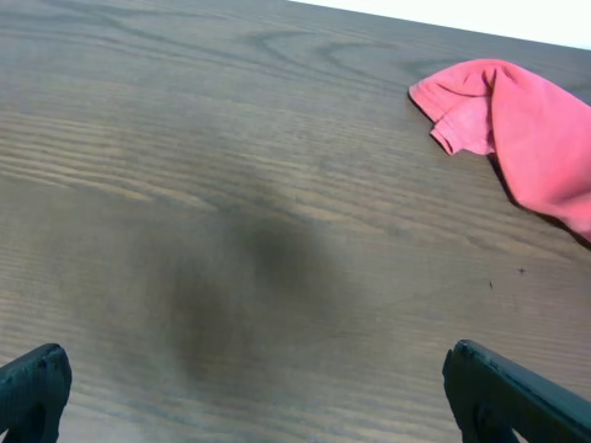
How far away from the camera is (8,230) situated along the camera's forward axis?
0.324 m

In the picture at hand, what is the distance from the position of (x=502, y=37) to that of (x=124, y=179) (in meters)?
0.549

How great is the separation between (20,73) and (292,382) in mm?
430

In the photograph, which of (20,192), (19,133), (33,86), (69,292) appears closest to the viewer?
(69,292)

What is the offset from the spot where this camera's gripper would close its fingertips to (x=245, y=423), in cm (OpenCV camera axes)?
(-2.7, 11.2, 19.0)

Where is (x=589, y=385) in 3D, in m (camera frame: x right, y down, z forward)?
(0.239, 0.135, 0.347)

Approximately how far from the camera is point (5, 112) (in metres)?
0.384

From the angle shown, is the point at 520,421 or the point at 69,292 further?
the point at 69,292

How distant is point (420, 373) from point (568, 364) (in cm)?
13.1

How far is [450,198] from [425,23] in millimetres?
297

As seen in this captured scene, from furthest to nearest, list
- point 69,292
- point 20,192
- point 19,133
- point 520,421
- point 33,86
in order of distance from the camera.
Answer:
point 33,86 → point 19,133 → point 20,192 → point 69,292 → point 520,421

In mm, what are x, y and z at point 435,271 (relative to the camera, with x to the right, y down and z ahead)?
(126, 46, 376)

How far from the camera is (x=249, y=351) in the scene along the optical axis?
31.1cm

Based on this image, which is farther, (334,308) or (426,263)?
(426,263)

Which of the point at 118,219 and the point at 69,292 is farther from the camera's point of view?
the point at 118,219

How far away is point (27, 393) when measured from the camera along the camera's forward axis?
2.90 inches

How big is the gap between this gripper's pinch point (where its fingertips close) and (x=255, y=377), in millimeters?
225

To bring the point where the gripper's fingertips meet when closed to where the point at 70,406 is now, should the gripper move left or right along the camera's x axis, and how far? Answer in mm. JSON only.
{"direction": "left", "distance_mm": 150}

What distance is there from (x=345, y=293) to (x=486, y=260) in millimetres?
146

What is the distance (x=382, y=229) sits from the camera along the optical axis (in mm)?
390

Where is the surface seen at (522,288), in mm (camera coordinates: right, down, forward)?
(207, 62, 383)

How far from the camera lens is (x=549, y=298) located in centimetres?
38.3

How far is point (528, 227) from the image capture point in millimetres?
421

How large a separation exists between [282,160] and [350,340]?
18.8cm

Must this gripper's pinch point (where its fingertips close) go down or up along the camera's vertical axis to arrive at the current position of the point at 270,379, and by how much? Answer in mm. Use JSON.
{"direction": "down", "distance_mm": 87}

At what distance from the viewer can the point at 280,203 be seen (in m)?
0.385

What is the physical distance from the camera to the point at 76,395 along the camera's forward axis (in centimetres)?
27.3
